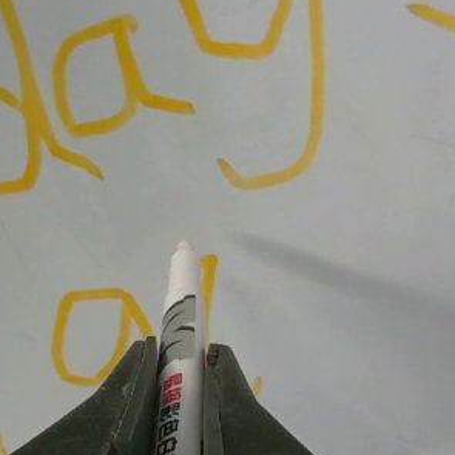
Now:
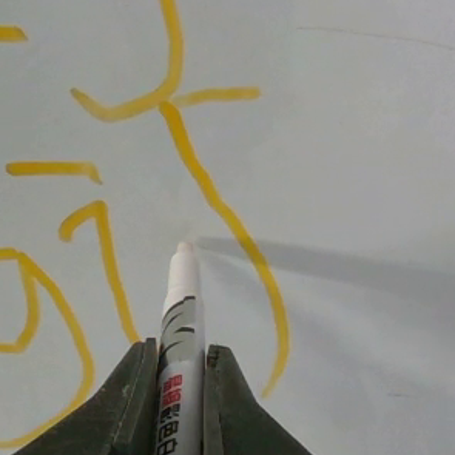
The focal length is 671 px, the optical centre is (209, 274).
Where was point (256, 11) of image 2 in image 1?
[383, 117]
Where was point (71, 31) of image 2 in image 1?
[233, 112]
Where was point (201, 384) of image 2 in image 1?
on the gripper
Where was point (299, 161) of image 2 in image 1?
[384, 237]
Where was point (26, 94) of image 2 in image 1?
[179, 157]
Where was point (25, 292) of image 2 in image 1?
[120, 329]
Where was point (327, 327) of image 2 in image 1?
[371, 378]
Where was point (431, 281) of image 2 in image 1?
out of view
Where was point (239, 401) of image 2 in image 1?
on the gripper
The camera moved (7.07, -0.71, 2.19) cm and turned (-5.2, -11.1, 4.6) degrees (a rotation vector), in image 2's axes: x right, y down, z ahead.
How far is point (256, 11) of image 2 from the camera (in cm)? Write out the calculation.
Match in image 1: (383, 117)
Lens distortion: small
Corrected for the turn = (383, 117) rotated by (5.2, 11.1, -4.6) degrees = (521, 16)
Parallax in x = 521 - 256 = 265 px
Pixels from centre = 521 - 209 = 312 px
Depth = (focal length * move right - pixels from centre * move ahead) / parallax = (671 * 7.07 - 312 * 2.19) / 265 = (4743.97 - 683.28) / 265 = 4060.69 / 265 = 15.3 cm
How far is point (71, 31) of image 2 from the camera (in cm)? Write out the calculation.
Match in image 1: (233, 112)
Lens distortion: small
Corrected for the turn = (233, 112) rotated by (5.2, 11.1, -4.6) degrees = (352, 34)
Parallax in x = 352 - 71 = 281 px
Pixels from centre = 352 - 209 = 143 px
Depth = (focal length * move right - pixels from centre * move ahead) / parallax = (671 * 7.07 - 143 * 2.19) / 281 = (4743.97 - 313.17) / 281 = 4430.8 / 281 = 15.8 cm
